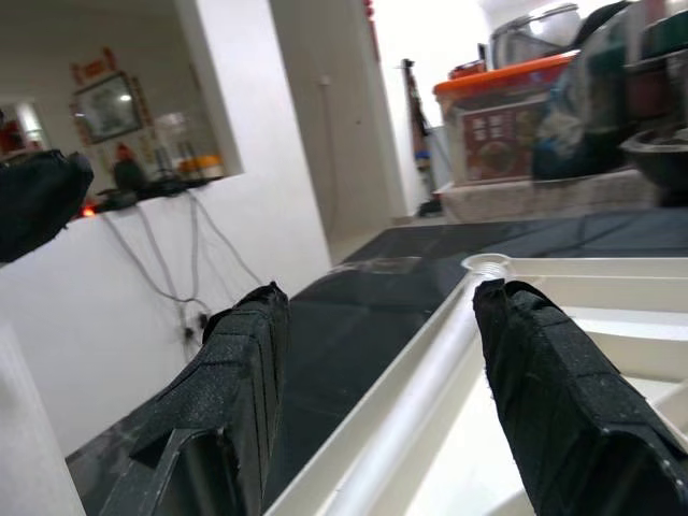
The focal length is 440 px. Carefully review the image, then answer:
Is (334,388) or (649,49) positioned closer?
(334,388)

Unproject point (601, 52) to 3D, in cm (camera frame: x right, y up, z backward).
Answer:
(55.6, 42.3, -95.4)

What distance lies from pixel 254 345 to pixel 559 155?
1074 millimetres

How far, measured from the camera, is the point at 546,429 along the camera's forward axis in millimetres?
71

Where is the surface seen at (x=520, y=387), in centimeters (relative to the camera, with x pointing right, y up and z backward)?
(3.2, -2.5, -8.0)

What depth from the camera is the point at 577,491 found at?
0.212ft

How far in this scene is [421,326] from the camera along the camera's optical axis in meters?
0.47

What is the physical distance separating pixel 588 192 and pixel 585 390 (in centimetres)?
105.8

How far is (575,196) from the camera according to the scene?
99.4 cm

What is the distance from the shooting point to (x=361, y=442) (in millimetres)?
298

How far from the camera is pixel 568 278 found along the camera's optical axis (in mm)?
435

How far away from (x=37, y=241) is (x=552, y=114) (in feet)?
3.48

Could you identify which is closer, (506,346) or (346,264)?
(506,346)

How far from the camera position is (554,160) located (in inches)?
39.48

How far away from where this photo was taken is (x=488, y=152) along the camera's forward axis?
1095mm

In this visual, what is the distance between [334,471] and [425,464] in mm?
57

